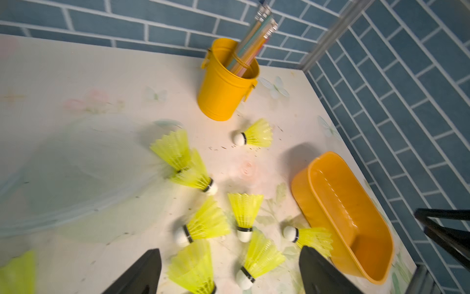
Query: Tell me: right or left, which direction moves the gripper toward the orange storage box located at (336, 205)?
Result: Right.
Query: Relative to the orange storage box located at (336, 205), how far left/right, up/down and forward/back is the bracketed shuttlecock located at (190, 268), using the camera's directions?
Result: Left by 33.6 cm, down by 1.5 cm, back by 22.0 cm.
Query: Relative to the bracketed shuttlecock located at (190, 268), how far left/right, up/down and forward/back is the stray shuttlecock located at (208, 225), using the camera's directions?
Result: Right by 2.0 cm, up by 4.3 cm, forward by 2.7 cm.
